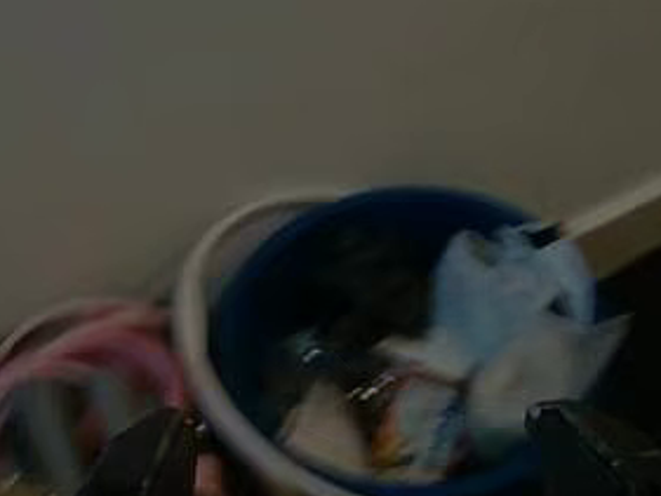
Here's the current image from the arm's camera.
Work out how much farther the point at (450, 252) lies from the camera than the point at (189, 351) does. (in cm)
About 12.6 cm

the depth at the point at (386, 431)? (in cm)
About 73.7 cm

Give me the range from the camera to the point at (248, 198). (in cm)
About 82.6 cm

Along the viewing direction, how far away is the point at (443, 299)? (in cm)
About 78.7 cm

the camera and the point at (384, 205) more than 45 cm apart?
Yes

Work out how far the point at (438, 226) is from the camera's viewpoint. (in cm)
About 81.1 cm

